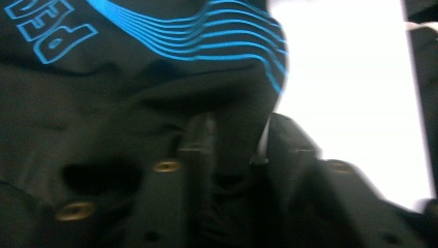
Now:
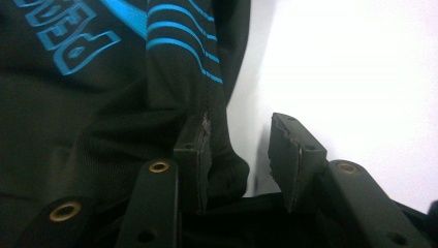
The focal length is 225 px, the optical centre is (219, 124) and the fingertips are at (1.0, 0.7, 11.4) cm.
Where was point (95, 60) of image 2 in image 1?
[74, 50]
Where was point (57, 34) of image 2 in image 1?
[37, 26]
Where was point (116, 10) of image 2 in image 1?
[94, 5]
